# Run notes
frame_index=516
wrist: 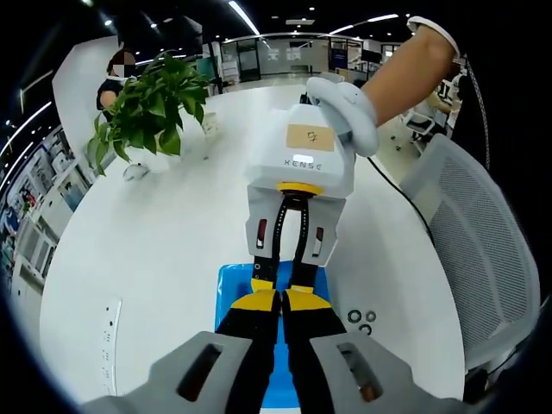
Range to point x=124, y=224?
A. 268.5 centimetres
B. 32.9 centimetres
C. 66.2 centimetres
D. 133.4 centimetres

B

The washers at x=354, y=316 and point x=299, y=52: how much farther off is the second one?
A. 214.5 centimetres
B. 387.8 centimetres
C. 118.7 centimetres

B

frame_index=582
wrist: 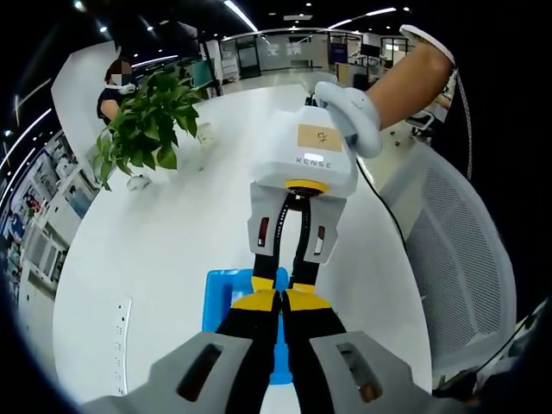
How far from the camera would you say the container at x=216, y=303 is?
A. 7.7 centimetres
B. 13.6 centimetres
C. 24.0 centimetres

C

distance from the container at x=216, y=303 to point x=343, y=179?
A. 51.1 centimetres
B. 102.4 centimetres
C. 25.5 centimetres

C

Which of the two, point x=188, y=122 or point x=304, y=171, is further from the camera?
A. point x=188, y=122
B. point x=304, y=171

A

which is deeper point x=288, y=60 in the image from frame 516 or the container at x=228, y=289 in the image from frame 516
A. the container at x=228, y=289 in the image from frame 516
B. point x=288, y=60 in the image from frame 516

B

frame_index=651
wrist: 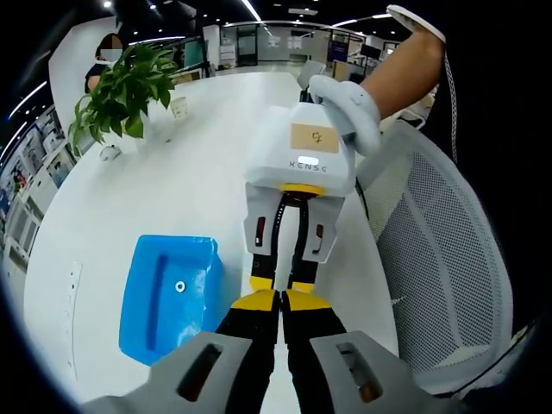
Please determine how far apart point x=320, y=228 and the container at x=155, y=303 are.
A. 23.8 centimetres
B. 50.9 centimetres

A

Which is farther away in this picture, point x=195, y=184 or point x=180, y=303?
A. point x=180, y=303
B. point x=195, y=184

B

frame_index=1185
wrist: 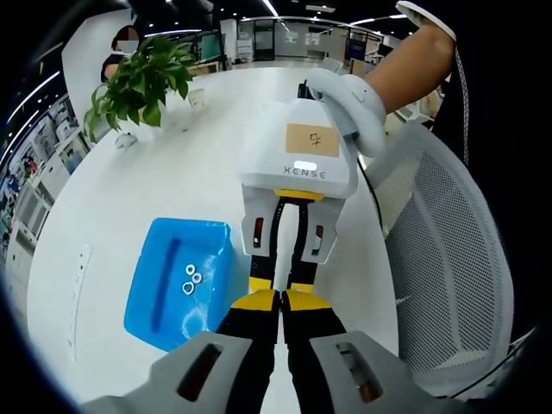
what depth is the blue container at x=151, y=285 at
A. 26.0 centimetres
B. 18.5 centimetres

B

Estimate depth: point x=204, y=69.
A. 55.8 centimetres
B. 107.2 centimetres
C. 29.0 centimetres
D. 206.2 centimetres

D

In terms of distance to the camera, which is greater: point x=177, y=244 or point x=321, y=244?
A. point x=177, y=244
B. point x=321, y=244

A

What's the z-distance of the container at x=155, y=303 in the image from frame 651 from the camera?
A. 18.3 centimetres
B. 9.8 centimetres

A

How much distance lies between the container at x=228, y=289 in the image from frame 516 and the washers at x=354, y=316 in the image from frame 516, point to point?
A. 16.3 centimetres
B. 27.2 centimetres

A

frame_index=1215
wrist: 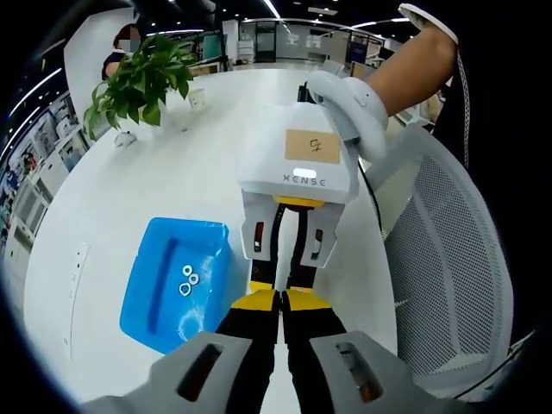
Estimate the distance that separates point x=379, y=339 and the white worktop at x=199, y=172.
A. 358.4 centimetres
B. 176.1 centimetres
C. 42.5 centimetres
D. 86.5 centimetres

C

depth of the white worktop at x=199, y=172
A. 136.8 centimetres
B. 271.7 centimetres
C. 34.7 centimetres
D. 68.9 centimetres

C

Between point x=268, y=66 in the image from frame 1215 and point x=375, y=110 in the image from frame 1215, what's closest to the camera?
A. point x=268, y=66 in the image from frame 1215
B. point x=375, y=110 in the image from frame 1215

B

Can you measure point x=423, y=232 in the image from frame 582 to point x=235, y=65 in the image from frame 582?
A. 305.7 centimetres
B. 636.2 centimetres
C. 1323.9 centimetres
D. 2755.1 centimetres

B

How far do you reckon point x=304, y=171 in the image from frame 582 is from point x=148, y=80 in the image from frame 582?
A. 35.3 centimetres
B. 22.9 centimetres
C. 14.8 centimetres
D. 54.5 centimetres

D

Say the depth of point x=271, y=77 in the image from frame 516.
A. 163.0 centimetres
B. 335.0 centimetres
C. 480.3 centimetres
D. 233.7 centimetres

C

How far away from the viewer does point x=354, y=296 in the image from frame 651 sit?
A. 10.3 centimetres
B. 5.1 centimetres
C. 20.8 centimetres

C

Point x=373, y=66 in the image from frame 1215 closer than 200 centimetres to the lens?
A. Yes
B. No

B

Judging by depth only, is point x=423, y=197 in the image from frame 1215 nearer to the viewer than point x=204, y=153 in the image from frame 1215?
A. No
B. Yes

B

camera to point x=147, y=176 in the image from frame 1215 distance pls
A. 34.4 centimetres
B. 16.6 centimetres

A

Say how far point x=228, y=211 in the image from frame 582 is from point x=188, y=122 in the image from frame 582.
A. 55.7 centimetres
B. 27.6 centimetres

B

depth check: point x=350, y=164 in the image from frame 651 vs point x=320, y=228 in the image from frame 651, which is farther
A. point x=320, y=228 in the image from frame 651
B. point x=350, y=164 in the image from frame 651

A

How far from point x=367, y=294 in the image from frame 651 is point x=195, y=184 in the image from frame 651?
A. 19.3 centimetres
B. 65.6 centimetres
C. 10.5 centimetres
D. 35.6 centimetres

D

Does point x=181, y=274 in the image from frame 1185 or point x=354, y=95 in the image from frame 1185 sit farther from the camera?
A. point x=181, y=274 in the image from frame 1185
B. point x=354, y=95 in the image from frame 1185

A

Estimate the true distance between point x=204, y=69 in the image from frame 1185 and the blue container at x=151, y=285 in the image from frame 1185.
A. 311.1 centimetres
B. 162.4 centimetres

A

